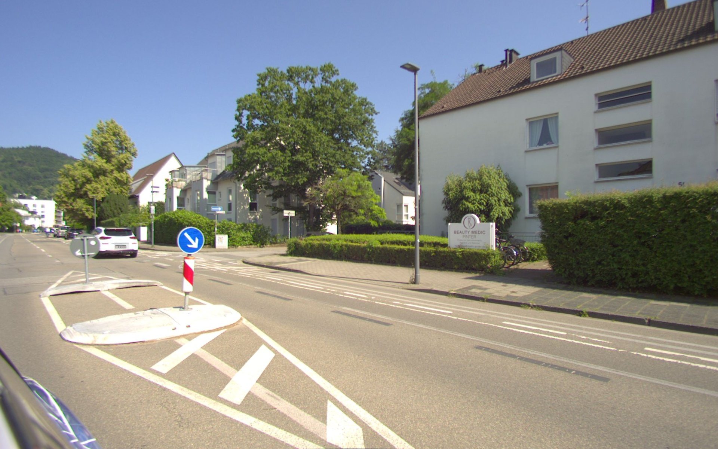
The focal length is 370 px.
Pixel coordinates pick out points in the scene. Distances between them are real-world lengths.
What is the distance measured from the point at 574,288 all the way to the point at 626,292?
975mm

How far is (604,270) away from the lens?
9057 millimetres

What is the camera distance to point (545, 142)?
16.2 m

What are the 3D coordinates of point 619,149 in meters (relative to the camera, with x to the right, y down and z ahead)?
(10.09, -2.70, 14.17)

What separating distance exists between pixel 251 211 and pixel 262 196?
6.28 ft

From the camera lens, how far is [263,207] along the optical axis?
36552 millimetres

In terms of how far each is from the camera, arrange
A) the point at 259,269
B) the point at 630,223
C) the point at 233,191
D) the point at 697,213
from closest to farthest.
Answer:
the point at 697,213 < the point at 630,223 < the point at 259,269 < the point at 233,191

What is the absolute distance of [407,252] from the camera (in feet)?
46.5

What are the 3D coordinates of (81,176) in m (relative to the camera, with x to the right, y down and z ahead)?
(-42.89, -7.20, 58.81)

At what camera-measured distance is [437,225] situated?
20.2 meters

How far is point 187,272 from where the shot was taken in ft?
38.9

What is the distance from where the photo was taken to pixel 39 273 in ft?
36.0

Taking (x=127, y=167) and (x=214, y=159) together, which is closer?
(x=214, y=159)

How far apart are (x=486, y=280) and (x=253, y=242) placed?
887 inches

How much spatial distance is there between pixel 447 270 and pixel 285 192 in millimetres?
24205

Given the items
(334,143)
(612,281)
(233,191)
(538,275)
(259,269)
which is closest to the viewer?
(612,281)

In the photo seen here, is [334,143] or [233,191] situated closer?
[334,143]

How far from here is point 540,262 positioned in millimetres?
12610

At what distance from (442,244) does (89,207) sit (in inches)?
2514

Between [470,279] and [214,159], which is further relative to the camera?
[214,159]

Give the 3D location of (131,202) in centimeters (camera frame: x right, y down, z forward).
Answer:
(-4170, -384, 7025)

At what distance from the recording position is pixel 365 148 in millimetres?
34443

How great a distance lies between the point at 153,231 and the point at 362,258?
1113 inches
